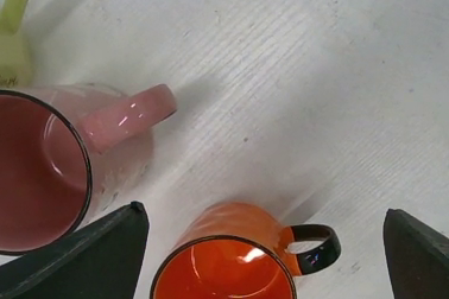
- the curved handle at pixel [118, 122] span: 5 centimetres
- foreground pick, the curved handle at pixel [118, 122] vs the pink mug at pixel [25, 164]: the curved handle
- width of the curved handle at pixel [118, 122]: 2 centimetres
